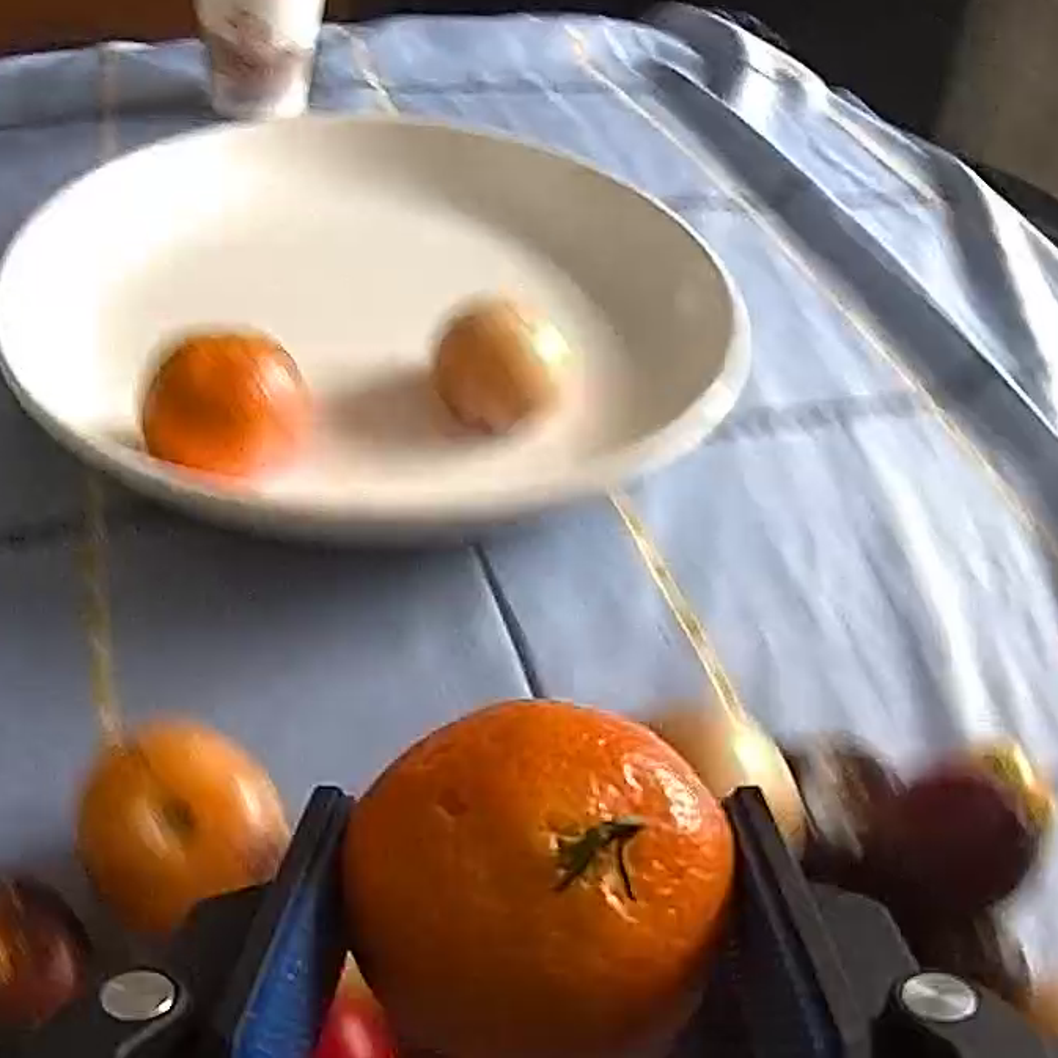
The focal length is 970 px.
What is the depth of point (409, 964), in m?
0.093
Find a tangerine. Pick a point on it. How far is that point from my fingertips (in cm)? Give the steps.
Where the fingertips would meet: at (533, 827), depth ≈ 13.1 cm
Tangerine: at (535, 870), depth ≈ 9.5 cm
Ahead = object depth - fingertip depth = 9.5 - 13.1 = -3.6 cm
Right of the fingertips ≈ 0.0 cm
Down from the fingertips ≈ -0.5 cm
Distance = sqrt(ahead^2 + right^2 + down^2) = sqrt((-3.6)^2 + 0.0^2 + (-0.5)^2) = 3.6 cm
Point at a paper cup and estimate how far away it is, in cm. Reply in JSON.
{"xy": [255, 3], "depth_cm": 41.0}
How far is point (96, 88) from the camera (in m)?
0.471
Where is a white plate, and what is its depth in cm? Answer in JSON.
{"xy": [343, 238], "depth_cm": 37.1}
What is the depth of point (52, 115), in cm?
44.5
